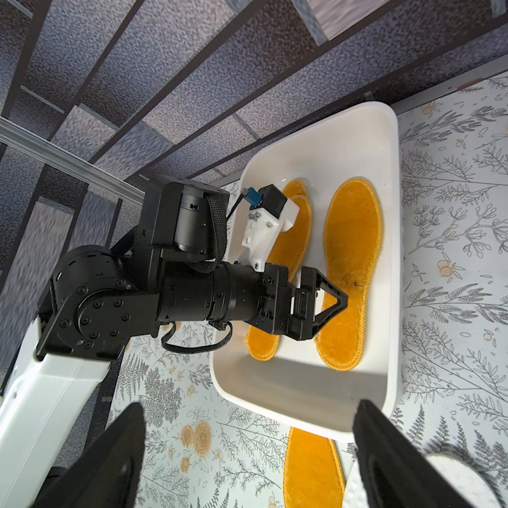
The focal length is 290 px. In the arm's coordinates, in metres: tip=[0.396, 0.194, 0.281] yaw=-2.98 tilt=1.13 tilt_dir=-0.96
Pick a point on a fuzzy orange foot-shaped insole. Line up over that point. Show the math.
Fuzzy orange foot-shaped insole: at (352, 235)
Going straight down, the gripper lands at: (439, 418)
Error right in the picture ≈ -0.042 m
Error up in the picture ≈ 0.196 m
Picture right, in the arm's axes = (cos(yaw), sin(yaw)) = (cos(-2.98), sin(-2.98)) = (-0.987, -0.161)
Picture up, in the arm's axes = (-sin(yaw), cos(yaw)) = (0.161, -0.987)
Move = error right × picture right + error up × picture up = -0.042 × (-0.987, -0.161) + 0.196 × (0.161, -0.987) = (0.073, -0.187) m
Goal = tip + move = (0.396, 0.194) + (0.073, -0.187) = (0.469, 0.007) m
Length of the move = √(0.073² + (-0.187)²) = 0.201 m
Lined up to begin with (within 0.02 m)? 0.201 ≥ 0.02, so no
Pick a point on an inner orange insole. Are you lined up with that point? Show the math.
Inner orange insole: at (312, 471)
Going straight down, the gripper lands at: (439, 418)
Error right in the picture ≈ -0.138 m
Error up in the picture ≈ -0.050 m
Picture right, in the arm's axes = (cos(yaw), sin(yaw)) = (cos(-2.98), sin(-2.98)) = (-0.987, -0.161)
Picture up, in the arm's axes = (-sin(yaw), cos(yaw)) = (0.161, -0.987)
Move = error right × picture right + error up × picture up = -0.138 × (-0.987, -0.161) + (-0.050) × (0.161, -0.987) = (0.128, 0.072) m
Goal = tip + move = (0.396, 0.194) + (0.128, 0.072) = (0.524, 0.266) m
Length of the move = √(0.128² + 0.072²) = 0.147 m
Lined up (within 0.02 m)? 0.147 ≥ 0.02, so no
